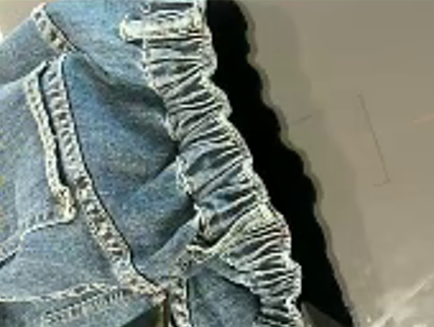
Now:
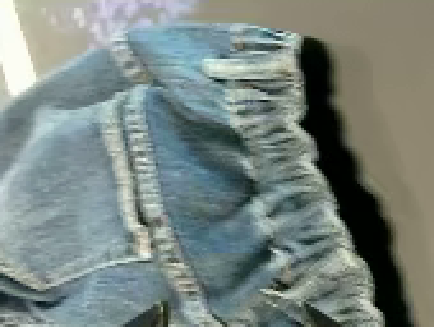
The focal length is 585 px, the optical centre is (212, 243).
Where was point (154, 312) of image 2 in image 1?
on the gripper
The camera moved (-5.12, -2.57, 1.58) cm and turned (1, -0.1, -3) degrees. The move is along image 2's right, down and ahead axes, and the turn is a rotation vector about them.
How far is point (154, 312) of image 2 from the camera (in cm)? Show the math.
Match in image 1: it moves with the camera, so can't triangulate
Depth ≈ 15.8 cm
